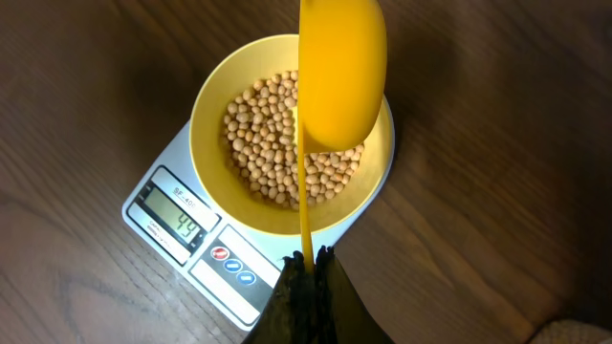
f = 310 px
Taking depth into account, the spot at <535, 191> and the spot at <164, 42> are 34.1 cm apart.
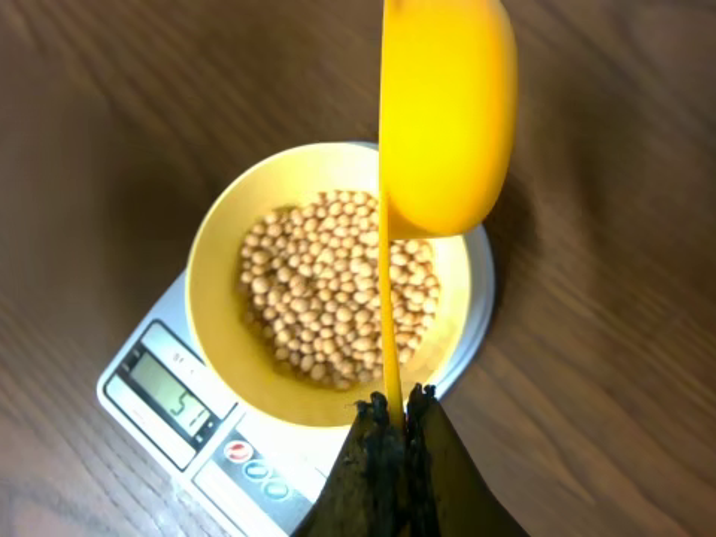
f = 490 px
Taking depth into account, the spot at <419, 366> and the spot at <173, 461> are 15.5 cm apart.
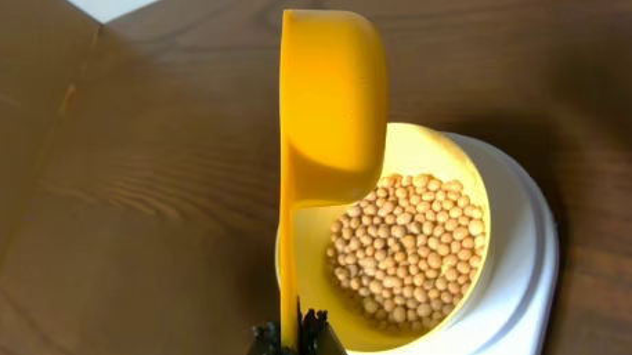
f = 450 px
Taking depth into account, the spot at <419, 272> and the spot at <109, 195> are 49.0 cm apart.
